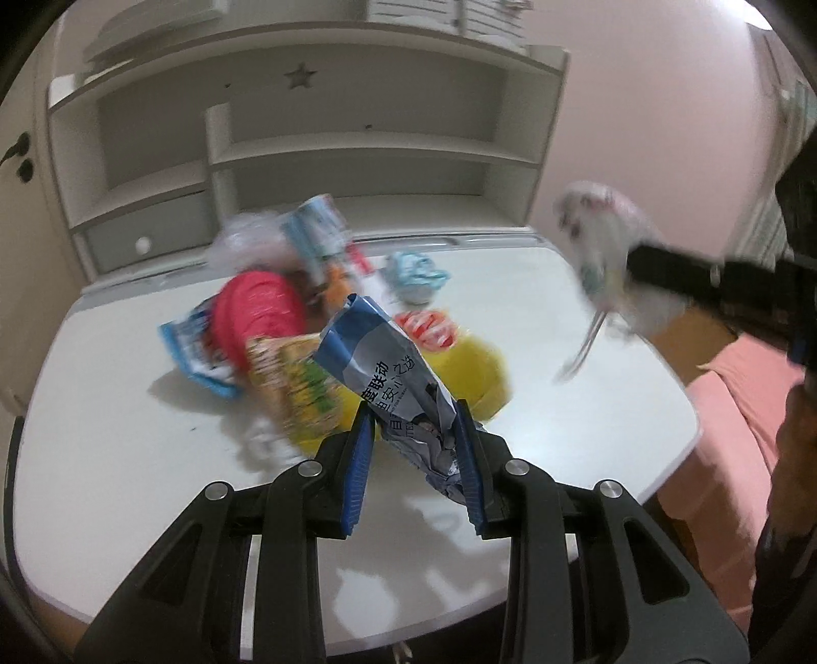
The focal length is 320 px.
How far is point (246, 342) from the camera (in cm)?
20.1
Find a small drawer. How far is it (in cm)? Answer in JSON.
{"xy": [177, 224], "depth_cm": 32.4}
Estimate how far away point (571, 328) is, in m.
0.332
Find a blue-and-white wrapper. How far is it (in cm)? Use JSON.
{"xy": [361, 349], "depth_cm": 10.3}
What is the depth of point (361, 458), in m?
0.092
